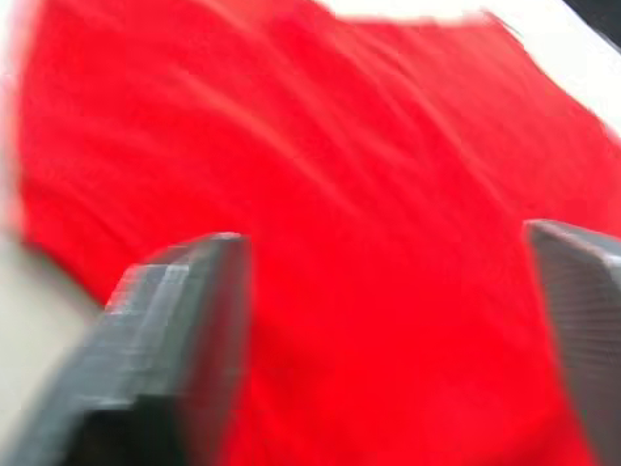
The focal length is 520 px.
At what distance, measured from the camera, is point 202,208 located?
0.168m

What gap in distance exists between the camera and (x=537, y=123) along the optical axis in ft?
1.136

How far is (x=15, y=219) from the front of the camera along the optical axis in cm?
14.0

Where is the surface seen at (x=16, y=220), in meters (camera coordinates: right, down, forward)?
(-0.078, -0.003, 0.140)

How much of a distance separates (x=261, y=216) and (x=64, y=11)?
0.376 ft

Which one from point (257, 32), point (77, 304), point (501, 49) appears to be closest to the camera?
point (77, 304)

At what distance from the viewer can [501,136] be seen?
306 millimetres

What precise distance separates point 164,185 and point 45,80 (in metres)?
0.056

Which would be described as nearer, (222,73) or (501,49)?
(222,73)

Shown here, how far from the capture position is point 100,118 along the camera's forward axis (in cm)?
17.4

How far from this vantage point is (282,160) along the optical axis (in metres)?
0.193

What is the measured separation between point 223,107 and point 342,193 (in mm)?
56

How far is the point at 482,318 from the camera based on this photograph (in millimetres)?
194

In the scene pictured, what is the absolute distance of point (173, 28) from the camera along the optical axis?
219 mm

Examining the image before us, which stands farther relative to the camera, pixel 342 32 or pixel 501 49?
pixel 501 49

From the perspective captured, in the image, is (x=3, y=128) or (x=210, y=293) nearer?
(x=210, y=293)

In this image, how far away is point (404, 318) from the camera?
0.581 ft

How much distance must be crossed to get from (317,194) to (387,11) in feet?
0.742

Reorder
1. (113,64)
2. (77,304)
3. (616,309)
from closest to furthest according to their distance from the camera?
(616,309), (77,304), (113,64)

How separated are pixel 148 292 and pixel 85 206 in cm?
9.0

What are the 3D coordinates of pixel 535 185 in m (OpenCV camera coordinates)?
(0.129, -0.027, 0.289)

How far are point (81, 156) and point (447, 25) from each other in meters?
0.327

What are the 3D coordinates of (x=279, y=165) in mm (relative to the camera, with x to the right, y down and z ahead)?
(-11, -25, 191)
